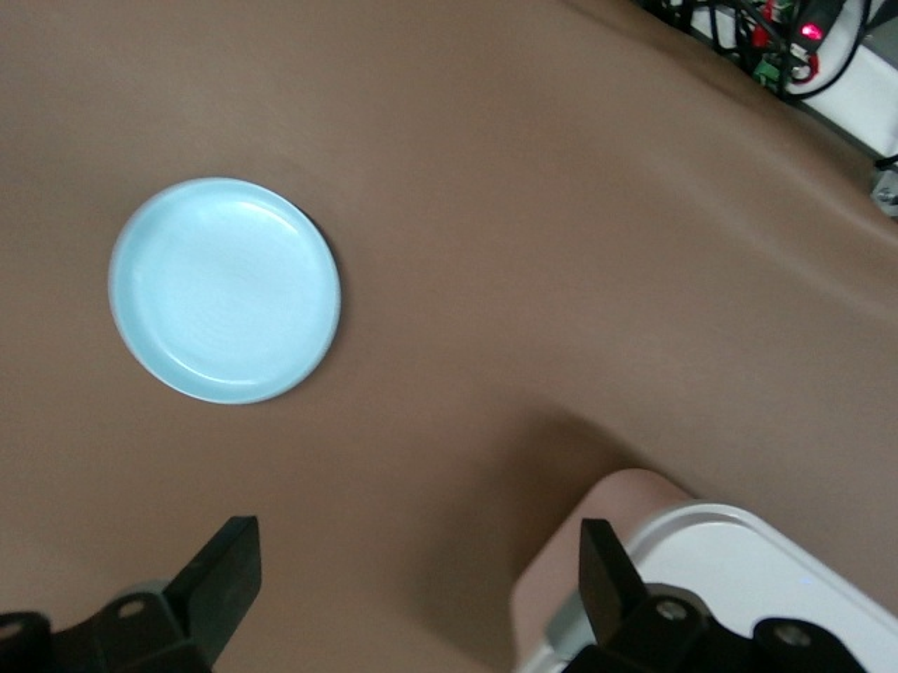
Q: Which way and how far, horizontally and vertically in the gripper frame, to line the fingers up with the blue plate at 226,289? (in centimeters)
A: Left 18.2 cm, up 8.1 cm.
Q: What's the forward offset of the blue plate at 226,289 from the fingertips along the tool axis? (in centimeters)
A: Approx. 30.2 cm.
